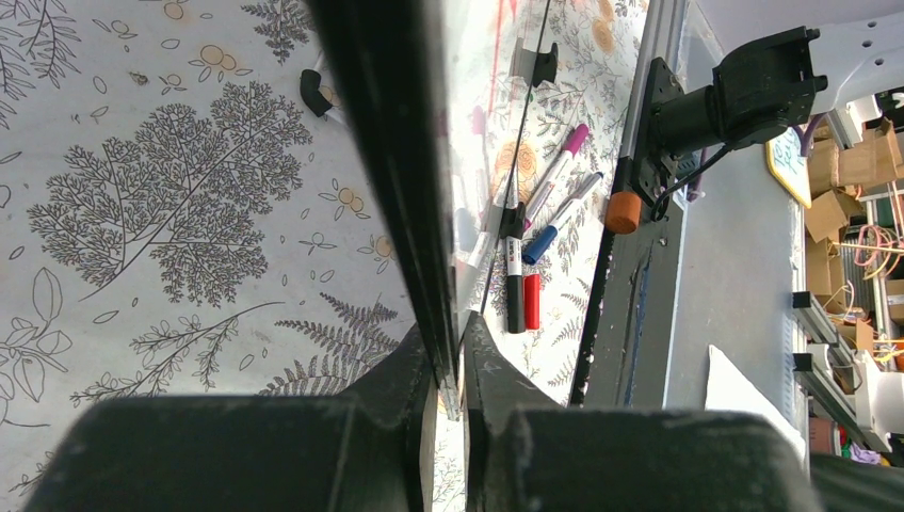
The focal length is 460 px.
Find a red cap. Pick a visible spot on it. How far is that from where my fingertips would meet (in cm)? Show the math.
Where the fingertips would meet: at (447, 318), depth ≈ 14.9 cm
Red cap: at (532, 280), depth ≈ 34.0 cm
Ahead = object depth − fingertip depth = 34.0 − 14.9 = 19.1 cm
Right of the fingertips ≈ 6.0 cm
Down from the fingertips ≈ -0.5 cm
Distance = √(ahead² + right² + down²) = √(19.1² + 6.0² + (-0.5)²) = 20.0 cm
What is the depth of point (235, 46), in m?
0.23
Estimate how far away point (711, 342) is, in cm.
53.7
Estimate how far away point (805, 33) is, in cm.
39.8
